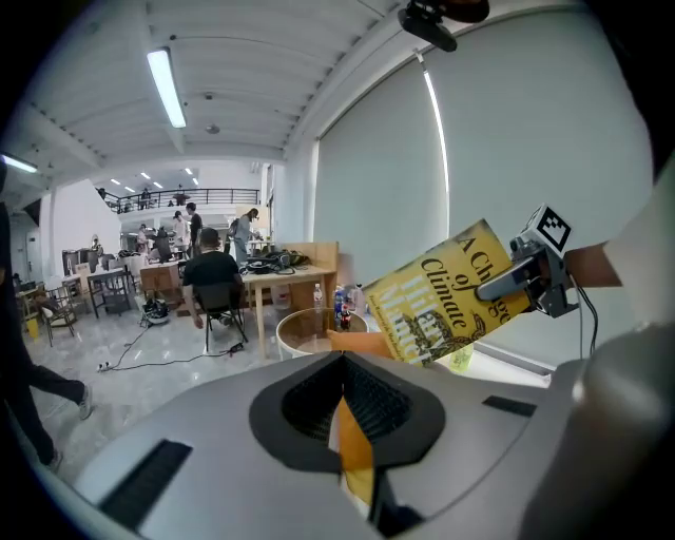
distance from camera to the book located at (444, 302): 0.22 meters
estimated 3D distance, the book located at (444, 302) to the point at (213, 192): 5.95 meters
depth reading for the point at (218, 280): 1.20 meters
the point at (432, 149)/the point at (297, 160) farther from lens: the point at (297, 160)
